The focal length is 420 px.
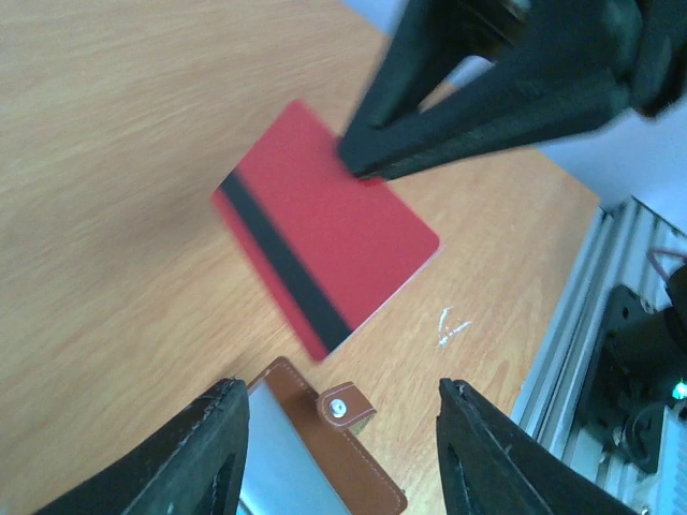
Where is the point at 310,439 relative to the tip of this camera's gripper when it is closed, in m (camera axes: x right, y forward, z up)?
(-0.016, 0.117, -0.060)

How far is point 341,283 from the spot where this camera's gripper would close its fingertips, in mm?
41

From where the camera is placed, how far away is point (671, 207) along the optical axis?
1.924ft

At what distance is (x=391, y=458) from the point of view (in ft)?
0.901

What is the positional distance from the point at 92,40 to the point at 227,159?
0.190m

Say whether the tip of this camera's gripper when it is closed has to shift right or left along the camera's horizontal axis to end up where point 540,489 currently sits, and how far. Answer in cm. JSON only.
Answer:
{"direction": "right", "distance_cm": 2.6}

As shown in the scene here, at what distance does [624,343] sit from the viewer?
37.7 cm

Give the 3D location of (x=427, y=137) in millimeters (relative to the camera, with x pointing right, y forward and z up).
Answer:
(24, 116, 32)

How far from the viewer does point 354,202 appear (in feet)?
0.434

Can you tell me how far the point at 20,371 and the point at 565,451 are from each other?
1.232 ft

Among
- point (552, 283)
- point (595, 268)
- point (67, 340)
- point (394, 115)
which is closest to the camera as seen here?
point (394, 115)

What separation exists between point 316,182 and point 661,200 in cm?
64.3

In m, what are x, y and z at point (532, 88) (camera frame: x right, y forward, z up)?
(0.047, 0.101, 0.040)

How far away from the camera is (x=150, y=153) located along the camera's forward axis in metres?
0.350

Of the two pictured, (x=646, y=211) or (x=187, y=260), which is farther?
(x=646, y=211)

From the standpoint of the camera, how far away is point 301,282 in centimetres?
13.6

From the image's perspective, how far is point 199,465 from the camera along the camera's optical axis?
0.071m

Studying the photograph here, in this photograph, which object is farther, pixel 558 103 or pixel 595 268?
pixel 595 268

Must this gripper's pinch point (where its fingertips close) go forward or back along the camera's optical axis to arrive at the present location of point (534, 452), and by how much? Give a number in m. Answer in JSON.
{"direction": "back", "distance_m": 0.033}

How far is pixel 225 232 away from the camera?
0.331 metres

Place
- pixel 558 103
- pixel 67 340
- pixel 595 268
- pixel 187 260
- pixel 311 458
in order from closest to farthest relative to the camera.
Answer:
pixel 558 103 < pixel 311 458 < pixel 67 340 < pixel 187 260 < pixel 595 268

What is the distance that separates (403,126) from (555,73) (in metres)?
0.040

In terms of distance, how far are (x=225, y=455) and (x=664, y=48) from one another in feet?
0.449

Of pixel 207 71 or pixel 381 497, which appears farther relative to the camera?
pixel 207 71

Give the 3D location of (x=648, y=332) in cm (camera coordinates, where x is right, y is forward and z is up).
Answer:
(26.6, 35.9, -6.7)

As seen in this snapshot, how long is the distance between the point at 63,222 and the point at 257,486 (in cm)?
21.9

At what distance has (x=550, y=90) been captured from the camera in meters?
0.102
